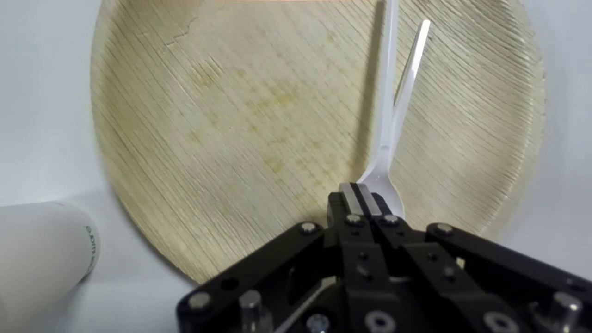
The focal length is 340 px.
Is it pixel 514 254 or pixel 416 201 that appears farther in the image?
pixel 416 201

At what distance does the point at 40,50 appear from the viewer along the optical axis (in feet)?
0.664

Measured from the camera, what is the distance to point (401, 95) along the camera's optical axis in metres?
0.207

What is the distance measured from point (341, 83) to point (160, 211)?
5.22 inches

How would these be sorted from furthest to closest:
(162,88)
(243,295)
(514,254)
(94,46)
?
(162,88) → (94,46) → (514,254) → (243,295)

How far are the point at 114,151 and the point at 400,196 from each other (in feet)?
0.562

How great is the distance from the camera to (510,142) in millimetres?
201

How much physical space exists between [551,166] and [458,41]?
108mm

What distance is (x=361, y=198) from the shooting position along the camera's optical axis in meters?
0.151

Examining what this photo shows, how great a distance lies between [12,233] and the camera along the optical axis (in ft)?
0.483

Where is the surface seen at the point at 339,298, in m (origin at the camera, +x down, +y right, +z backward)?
(0.036, 0.011, -0.093)

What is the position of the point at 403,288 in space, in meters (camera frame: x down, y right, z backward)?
(0.035, 0.031, -0.098)

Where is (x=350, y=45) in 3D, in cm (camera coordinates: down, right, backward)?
(-7.4, 3.2, -20.3)

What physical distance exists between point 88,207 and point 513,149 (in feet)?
0.855

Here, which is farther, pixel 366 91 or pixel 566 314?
pixel 366 91

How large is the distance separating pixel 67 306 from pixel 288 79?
20.0 cm

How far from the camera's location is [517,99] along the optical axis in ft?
0.646

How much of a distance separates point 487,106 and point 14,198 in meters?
0.295

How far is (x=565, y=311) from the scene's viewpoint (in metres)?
0.093

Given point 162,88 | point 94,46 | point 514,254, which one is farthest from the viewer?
point 162,88

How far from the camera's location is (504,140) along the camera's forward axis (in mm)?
202

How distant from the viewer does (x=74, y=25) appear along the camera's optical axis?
202 mm

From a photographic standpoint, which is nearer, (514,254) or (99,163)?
(514,254)
